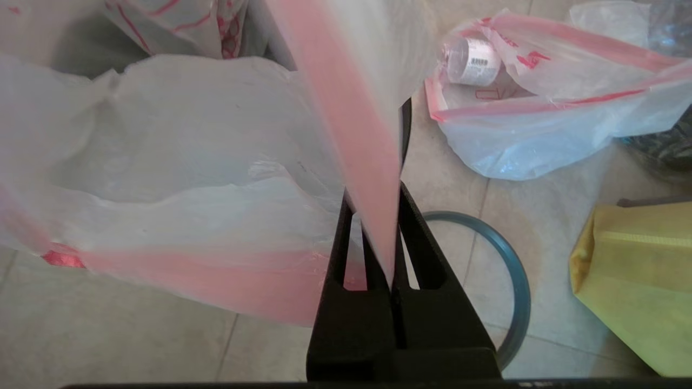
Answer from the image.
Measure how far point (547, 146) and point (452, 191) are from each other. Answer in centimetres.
15.2 centimetres.
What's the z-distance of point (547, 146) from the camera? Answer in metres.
0.408 metres.
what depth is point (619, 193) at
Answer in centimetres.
55.0 centimetres.
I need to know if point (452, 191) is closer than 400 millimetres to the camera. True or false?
False.
